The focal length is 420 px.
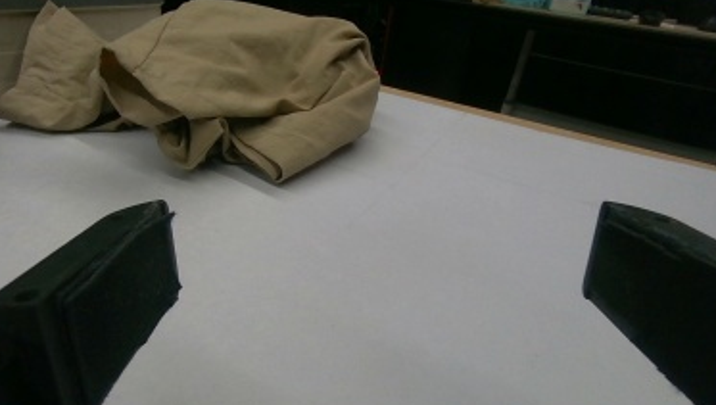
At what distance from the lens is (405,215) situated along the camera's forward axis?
26.6 cm

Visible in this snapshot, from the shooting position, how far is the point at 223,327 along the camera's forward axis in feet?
0.571

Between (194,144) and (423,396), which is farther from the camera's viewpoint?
(194,144)

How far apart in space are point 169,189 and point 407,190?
0.511 feet

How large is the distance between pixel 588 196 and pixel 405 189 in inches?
5.79

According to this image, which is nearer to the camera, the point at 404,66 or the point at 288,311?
the point at 288,311

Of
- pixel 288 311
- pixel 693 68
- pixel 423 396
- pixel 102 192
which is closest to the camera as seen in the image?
pixel 423 396

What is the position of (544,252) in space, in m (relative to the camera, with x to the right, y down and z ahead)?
(0.112, 0.030, 0.255)

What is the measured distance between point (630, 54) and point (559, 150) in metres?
1.391

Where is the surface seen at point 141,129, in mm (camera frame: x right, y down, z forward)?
(-168, -56, 316)

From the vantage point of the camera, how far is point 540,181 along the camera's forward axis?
338 mm

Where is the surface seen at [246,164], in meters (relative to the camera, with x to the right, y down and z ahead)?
(-0.078, -0.027, 0.291)

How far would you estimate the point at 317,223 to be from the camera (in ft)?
0.805

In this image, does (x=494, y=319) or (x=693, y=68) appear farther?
(x=693, y=68)

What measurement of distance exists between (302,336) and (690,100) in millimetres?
1804

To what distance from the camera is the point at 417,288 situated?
211 millimetres

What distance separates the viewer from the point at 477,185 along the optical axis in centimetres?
31.5

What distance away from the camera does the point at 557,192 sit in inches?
12.79

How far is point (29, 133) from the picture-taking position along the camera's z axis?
0.286 m

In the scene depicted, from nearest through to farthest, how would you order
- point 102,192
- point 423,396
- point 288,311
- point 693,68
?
point 423,396, point 288,311, point 102,192, point 693,68

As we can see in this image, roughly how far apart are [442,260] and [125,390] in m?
0.161

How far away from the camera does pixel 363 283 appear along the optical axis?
209 mm

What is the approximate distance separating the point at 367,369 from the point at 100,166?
216 mm
